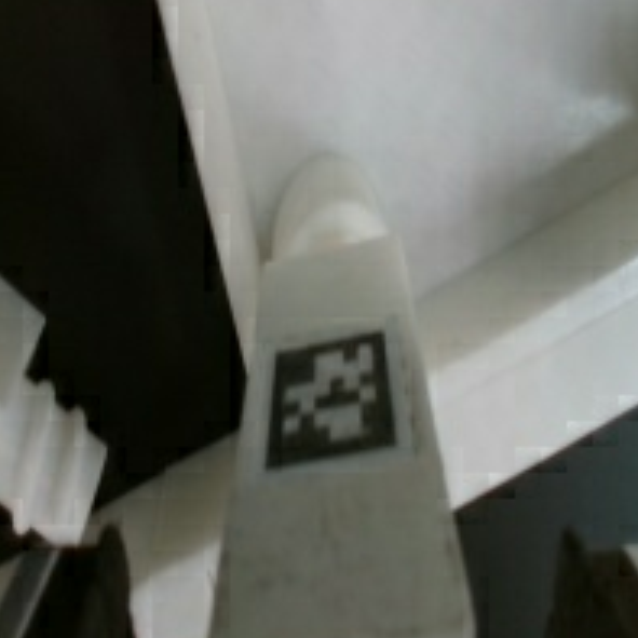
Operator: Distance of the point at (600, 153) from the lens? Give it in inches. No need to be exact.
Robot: Approx. 6 inches
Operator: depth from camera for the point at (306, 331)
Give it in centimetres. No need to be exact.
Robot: Approx. 10 centimetres
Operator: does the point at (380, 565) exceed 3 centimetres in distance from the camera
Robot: Yes
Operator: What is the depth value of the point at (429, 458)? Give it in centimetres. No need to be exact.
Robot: Approx. 7 centimetres
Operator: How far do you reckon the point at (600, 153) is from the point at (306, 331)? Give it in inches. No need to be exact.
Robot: Approx. 4 inches
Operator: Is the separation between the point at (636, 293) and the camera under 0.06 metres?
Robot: No
